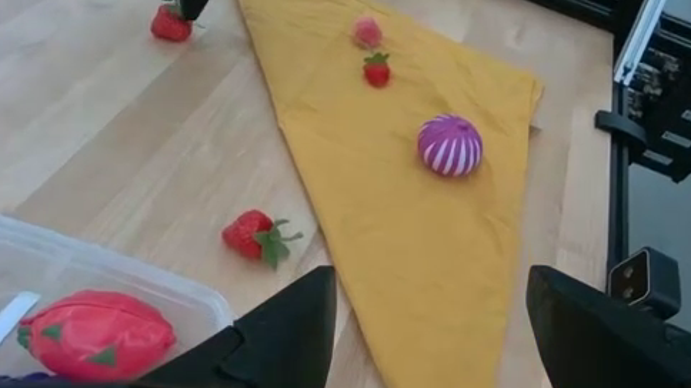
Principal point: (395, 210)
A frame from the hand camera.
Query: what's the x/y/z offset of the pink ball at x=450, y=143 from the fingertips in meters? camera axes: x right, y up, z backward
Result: [0.035, 0.072, -0.267]
